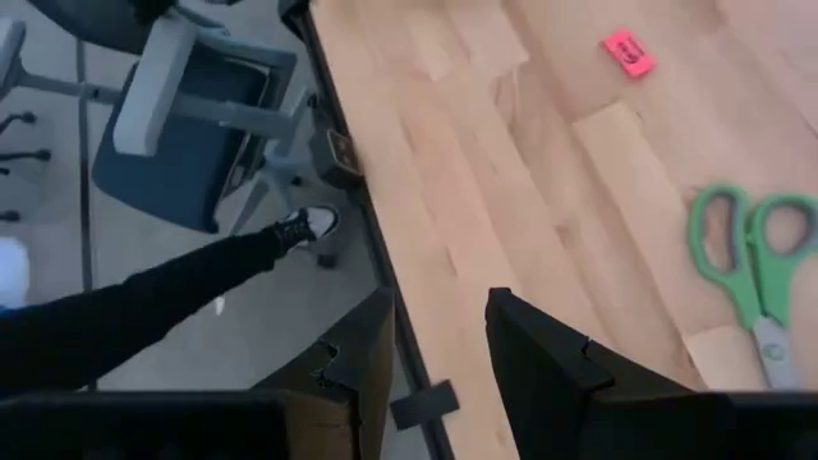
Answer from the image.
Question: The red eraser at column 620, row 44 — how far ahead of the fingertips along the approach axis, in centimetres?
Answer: 28.9 centimetres.

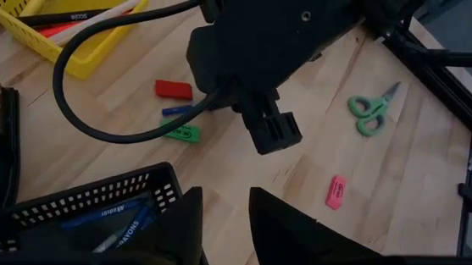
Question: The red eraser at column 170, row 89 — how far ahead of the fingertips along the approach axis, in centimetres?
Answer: 25.4 centimetres.

